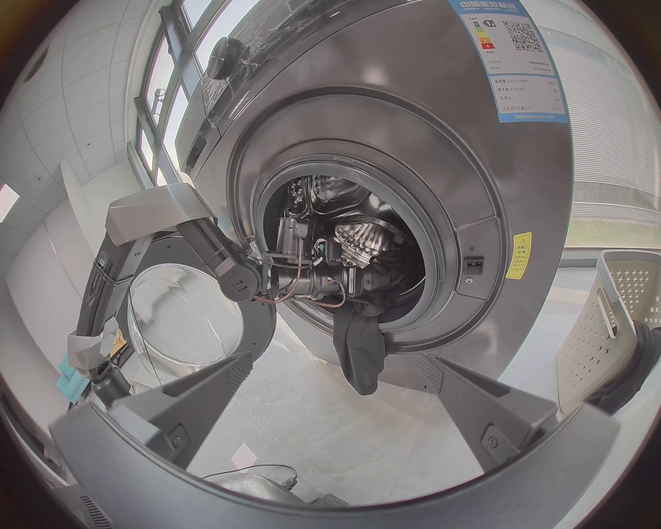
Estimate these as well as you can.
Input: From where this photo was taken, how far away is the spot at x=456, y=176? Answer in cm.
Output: Its depth is about 12.4cm.
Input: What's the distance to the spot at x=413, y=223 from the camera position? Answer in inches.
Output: Estimated at 6.8in.
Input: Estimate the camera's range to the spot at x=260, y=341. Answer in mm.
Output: It's roughly 430mm from the lens.
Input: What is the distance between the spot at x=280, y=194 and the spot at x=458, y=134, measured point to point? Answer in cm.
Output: Roughly 24.4cm.
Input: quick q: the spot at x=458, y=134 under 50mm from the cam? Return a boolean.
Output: False
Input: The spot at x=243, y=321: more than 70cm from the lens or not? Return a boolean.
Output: False
